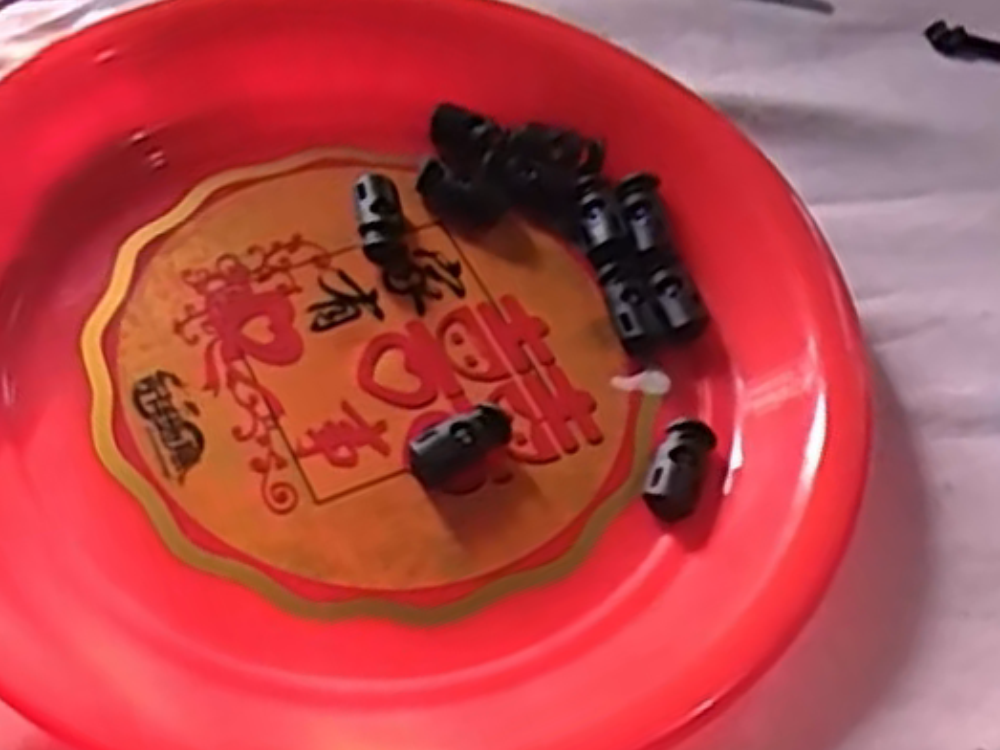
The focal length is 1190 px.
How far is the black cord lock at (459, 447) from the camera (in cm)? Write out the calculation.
Endpoints: (412, 476), (505, 411)
Physical span ≈ 3.0 cm
Span in the image = √((505 - 412)² + (476 - 411)²) = 113 px
Distance = focal length · physical span / span in the image = 1190 · 3.0 / 113 = 31.6 cm
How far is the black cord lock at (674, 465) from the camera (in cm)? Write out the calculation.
Endpoints: (694, 419), (662, 522)
Physical span ≈ 2.9 cm
Span in the image = √((694 - 662)² + (522 - 419)²) = 108 px
Distance = focal length · physical span / span in the image = 1190 · 2.9 / 108 = 32.0 cm
